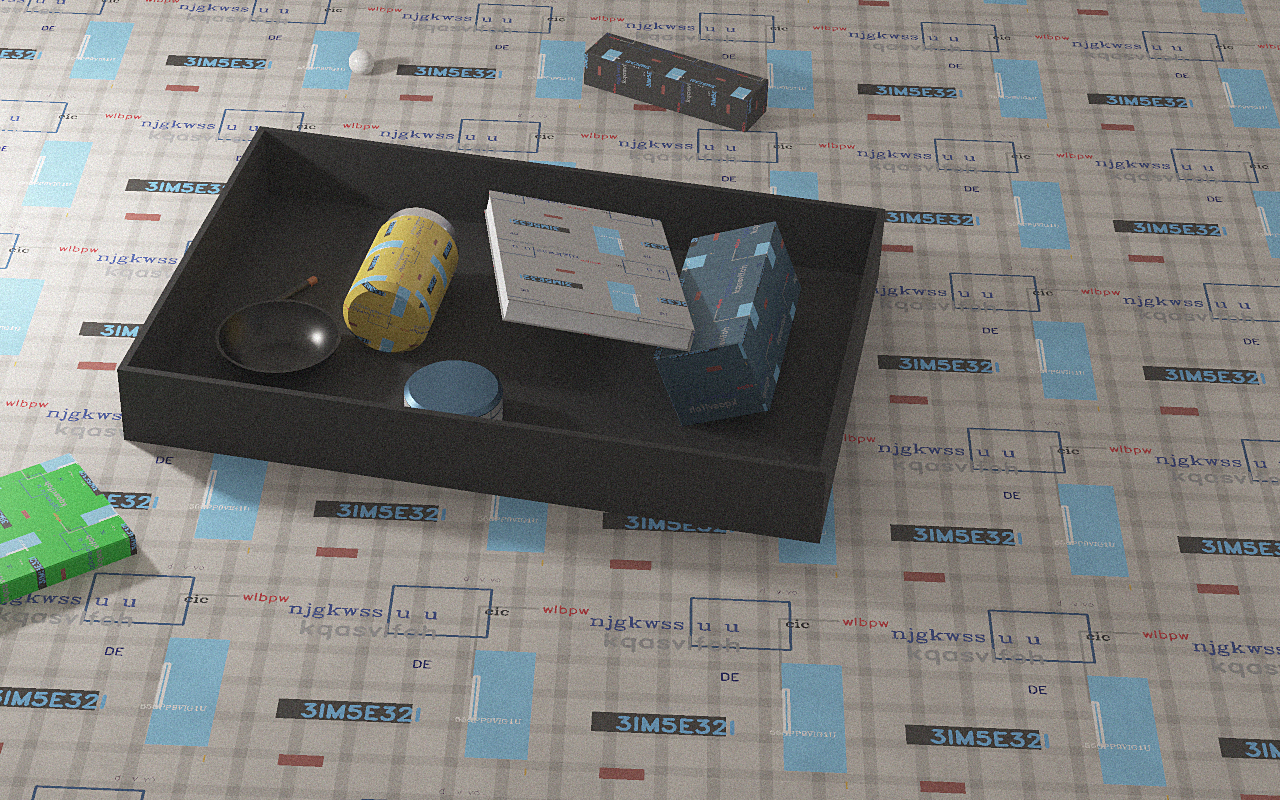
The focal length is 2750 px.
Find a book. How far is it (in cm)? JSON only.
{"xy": [586, 271], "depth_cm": 238.5}
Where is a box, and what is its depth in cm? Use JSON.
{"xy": [732, 325], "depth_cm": 234.4}
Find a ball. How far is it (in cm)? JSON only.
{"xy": [361, 61], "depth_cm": 282.6}
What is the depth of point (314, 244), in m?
2.588
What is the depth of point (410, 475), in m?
2.309
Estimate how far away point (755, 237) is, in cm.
245.5
